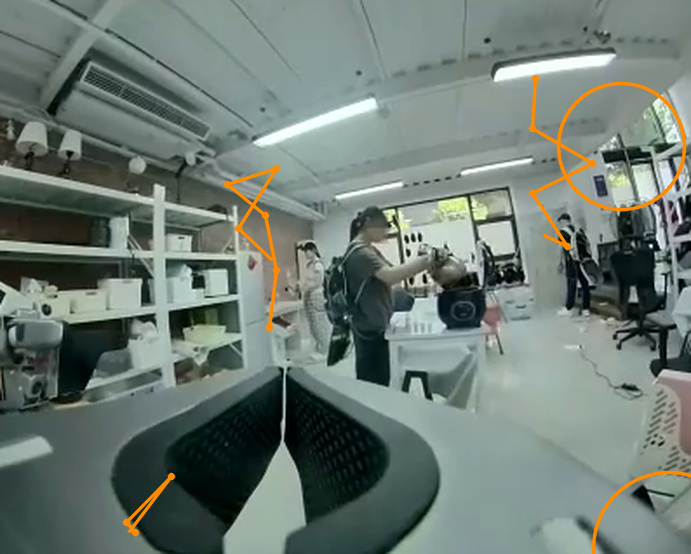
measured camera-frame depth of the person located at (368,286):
5.1 feet
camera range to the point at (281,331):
11.0 feet
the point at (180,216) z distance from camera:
6.9 feet
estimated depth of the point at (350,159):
12.7 feet
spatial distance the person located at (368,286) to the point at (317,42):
6.0 feet
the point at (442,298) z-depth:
5.2 feet
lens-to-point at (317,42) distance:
5.0 feet
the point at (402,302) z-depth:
13.0 feet
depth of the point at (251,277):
9.4 feet
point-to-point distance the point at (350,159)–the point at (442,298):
10.0 feet
